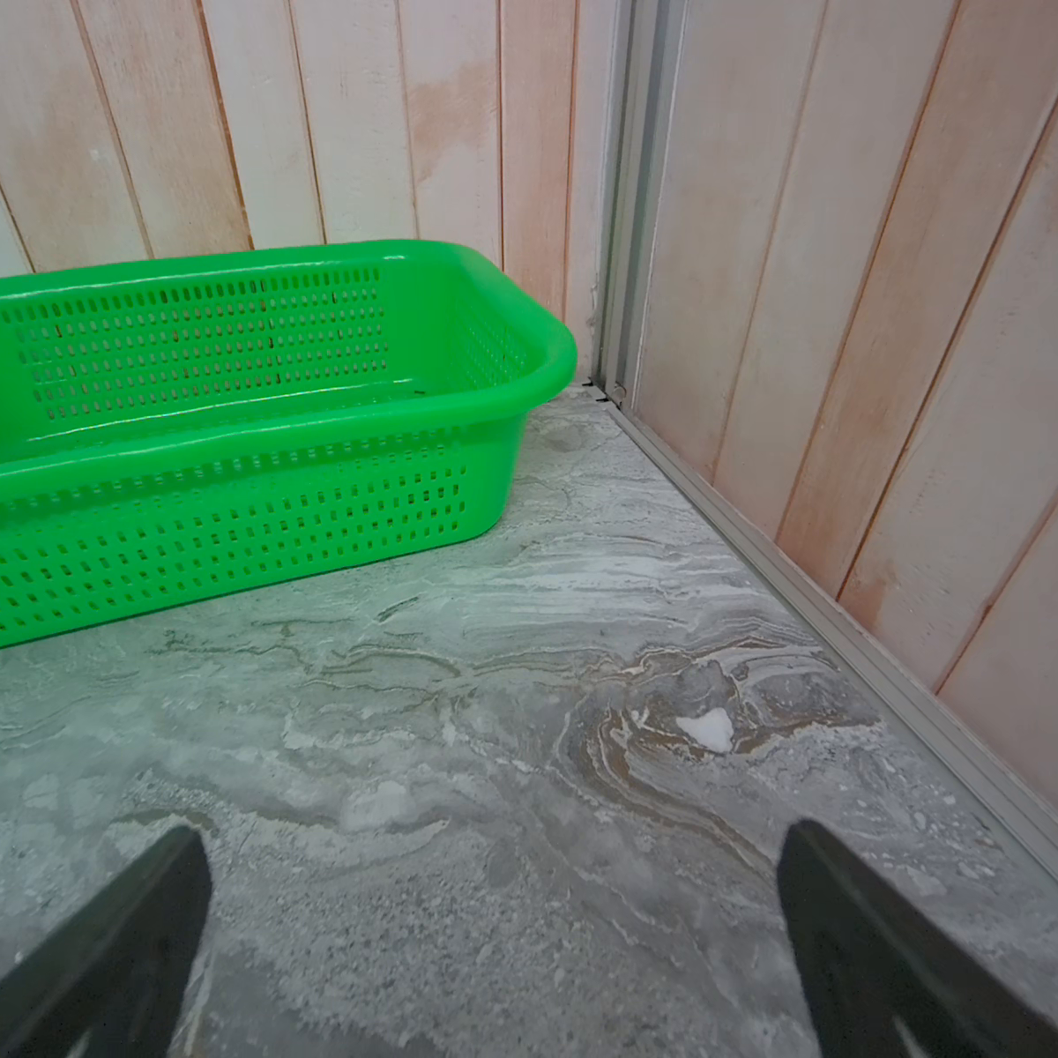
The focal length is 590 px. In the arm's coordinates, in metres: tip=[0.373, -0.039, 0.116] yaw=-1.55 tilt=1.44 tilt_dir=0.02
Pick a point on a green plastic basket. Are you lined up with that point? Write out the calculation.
Green plastic basket: pixel (74, 468)
Where the gripper would land if it went straight down: below the picture
Offset right in the picture ≈ -0.138 m
Offset up in the picture ≈ 0.127 m
Picture right, in the arm's axes = (cos(yaw), sin(yaw)) = (cos(-1.55), sin(-1.55)) = (0.021, -1.000)
Picture up, in the arm's axes = (-sin(yaw), cos(yaw)) = (1.000, 0.021)
Move = offset right * picture right + offset up * picture up = -0.138 * (0.021, -1.000) + 0.127 * (1.000, 0.021) = (0.124, 0.141) m
Target = tip + move = (0.373, -0.039) + (0.124, 0.141) = (0.497, 0.102) m
Distance to move = sqrt(0.124^2 + 0.141^2) = 0.188 m
Lined up (within 0.02 m)? 0.188 >= 0.02, so no
